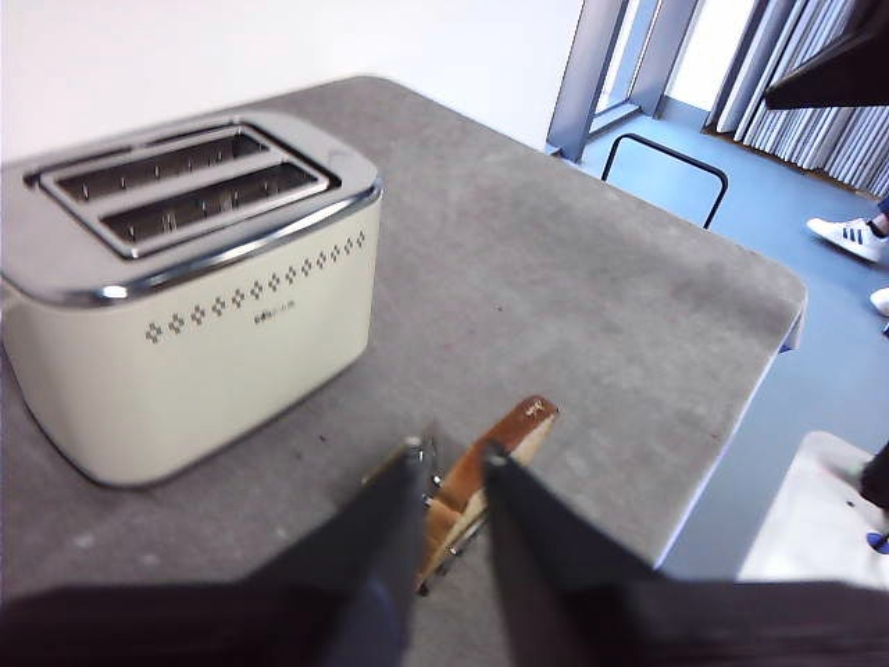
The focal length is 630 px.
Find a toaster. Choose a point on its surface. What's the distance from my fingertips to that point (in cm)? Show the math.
Where the fingertips would meet: pixel (454, 461), depth ≈ 13.3 cm
Toaster: pixel (189, 260), depth ≈ 35.4 cm
Ahead = object depth - fingertip depth = 35.4 - 13.3 = 22.1 cm
Right of the fingertips ≈ -14.8 cm
Down from the fingertips ≈ -6.8 cm
Straight-line distance = sqrt(ahead^2 + right^2 + down^2) = sqrt(22.1^2 + (-14.8)^2 + (-6.8)^2) = 27.5 cm
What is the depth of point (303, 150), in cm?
47.0
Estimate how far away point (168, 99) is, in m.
0.838
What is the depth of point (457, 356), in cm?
60.1
